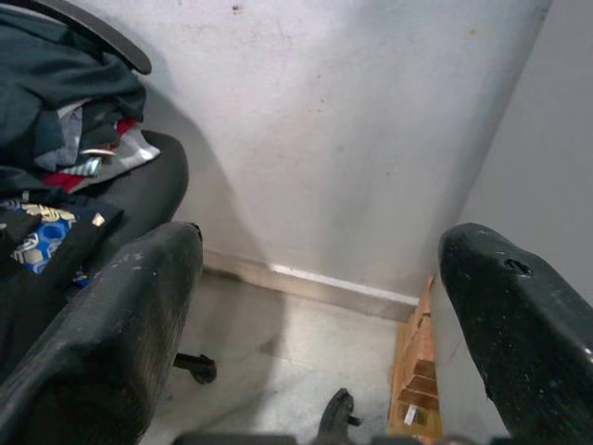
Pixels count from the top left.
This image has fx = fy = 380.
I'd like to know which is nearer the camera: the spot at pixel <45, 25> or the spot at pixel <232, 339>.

Looking at the spot at pixel <45, 25> and the spot at pixel <232, 339>, the camera sits closer to the spot at pixel <45, 25>.

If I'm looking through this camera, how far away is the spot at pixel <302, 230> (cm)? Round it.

From the viewpoint of this photo, the spot at pixel <302, 230> is 83 cm away.

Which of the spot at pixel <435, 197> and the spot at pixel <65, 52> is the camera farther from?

Looking at the spot at pixel <435, 197> and the spot at pixel <65, 52>, the one further back is the spot at pixel <435, 197>.

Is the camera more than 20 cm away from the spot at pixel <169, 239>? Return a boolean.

False

